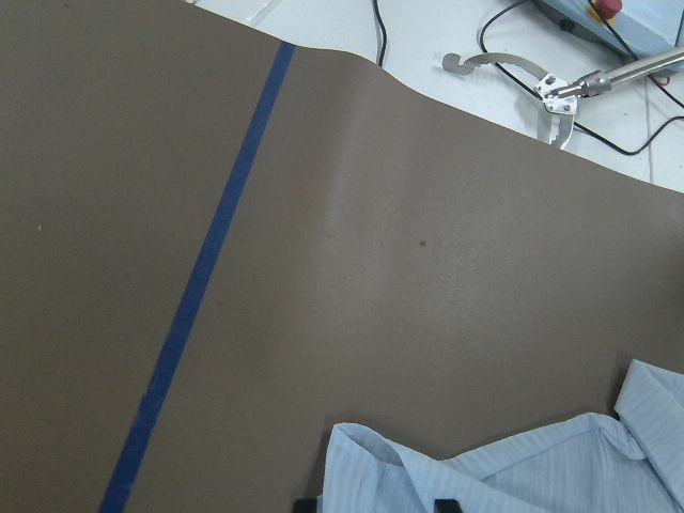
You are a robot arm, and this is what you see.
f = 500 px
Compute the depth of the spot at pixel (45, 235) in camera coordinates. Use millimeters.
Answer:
252
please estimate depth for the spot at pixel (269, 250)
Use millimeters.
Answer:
283
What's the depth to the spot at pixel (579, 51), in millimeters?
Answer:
593
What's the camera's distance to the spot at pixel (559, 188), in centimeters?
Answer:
36.1
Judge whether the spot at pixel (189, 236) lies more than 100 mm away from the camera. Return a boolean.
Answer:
True
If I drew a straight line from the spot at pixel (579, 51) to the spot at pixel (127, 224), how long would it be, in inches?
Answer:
22.2
